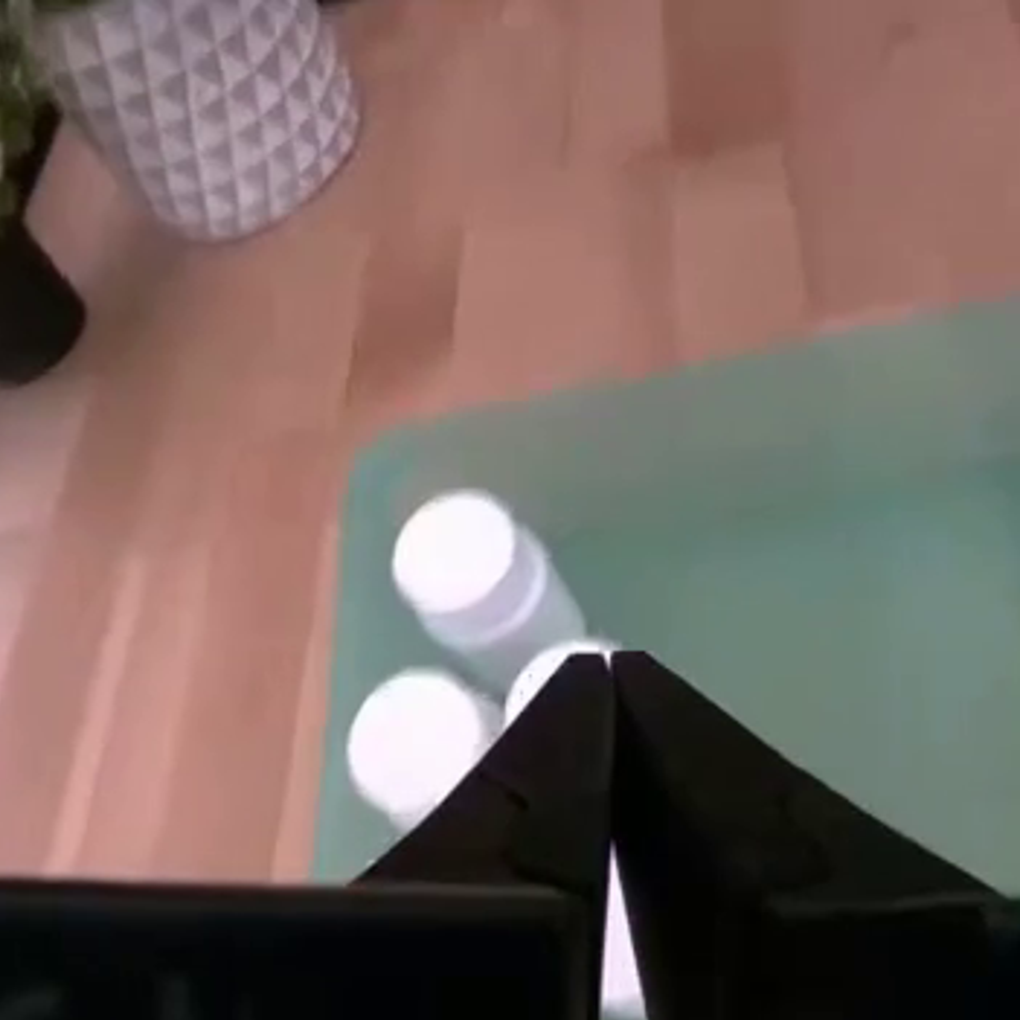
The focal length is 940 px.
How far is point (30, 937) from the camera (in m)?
0.036
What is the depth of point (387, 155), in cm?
48.0
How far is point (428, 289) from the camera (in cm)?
42.0
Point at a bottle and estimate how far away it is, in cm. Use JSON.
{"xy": [486, 594], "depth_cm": 24.9}
